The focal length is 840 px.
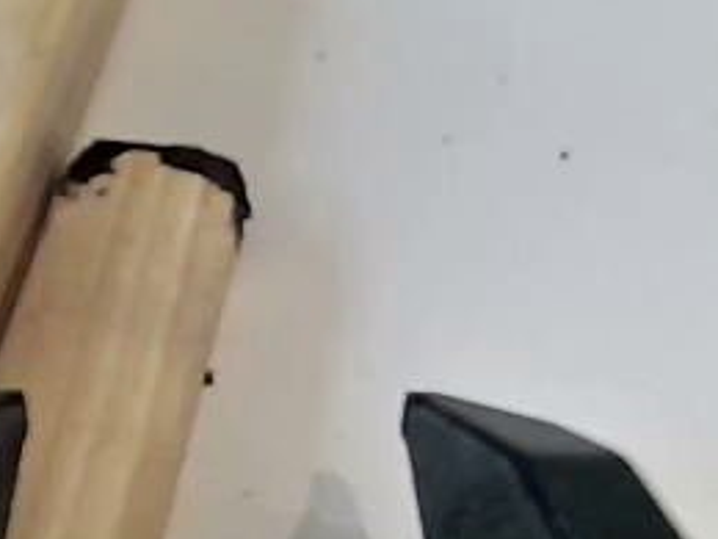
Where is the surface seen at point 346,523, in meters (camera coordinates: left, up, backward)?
(0.001, -0.033, -0.107)

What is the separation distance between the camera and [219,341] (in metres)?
0.119

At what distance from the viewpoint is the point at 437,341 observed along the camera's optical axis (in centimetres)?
12.3

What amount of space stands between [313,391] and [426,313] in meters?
0.021

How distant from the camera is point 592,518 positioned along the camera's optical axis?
0.067 meters

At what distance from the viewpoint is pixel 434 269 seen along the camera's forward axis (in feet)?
0.424

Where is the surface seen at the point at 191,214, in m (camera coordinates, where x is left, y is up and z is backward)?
(0.023, 0.008, -0.119)

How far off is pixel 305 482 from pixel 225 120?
62 millimetres

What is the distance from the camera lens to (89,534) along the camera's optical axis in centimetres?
9.2

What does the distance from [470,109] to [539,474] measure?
0.086 metres

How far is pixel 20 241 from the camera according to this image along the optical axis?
4.42 inches

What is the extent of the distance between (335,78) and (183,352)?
58mm

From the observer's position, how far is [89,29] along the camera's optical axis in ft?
0.433

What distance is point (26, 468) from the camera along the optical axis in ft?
0.314

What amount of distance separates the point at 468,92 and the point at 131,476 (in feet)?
0.281

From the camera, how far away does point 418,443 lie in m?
0.098

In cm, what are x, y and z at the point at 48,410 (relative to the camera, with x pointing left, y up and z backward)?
(3.9, -1.7, -9.9)
